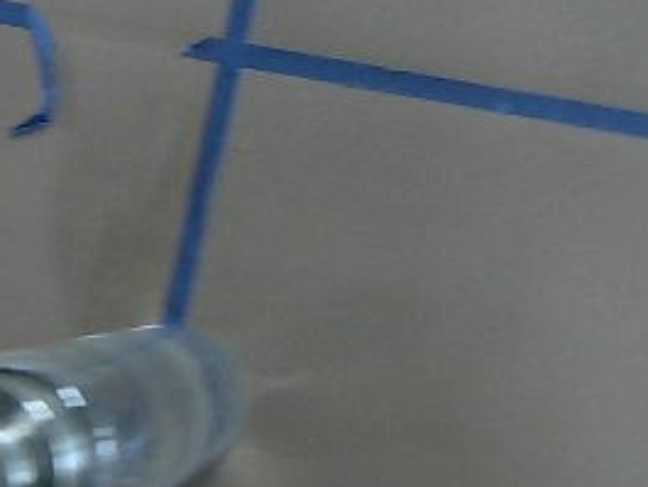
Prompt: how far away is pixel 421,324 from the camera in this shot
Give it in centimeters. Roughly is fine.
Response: around 44 cm

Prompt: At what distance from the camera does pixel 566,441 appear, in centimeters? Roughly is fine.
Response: around 44 cm

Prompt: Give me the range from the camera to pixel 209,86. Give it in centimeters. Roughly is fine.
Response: around 46 cm

